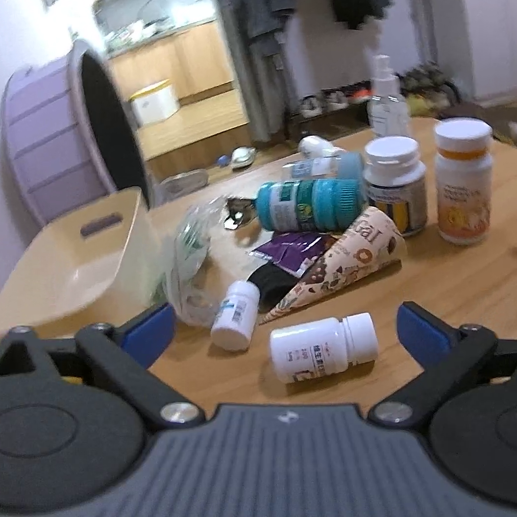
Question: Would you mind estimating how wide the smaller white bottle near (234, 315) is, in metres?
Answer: 0.027 m

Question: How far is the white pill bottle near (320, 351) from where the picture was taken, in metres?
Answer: 0.193 m

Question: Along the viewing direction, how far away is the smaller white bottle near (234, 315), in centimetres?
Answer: 23.4 cm

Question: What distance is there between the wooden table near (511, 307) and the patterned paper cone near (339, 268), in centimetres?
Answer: 12.5 cm

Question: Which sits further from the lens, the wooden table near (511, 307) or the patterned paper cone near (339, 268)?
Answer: the patterned paper cone

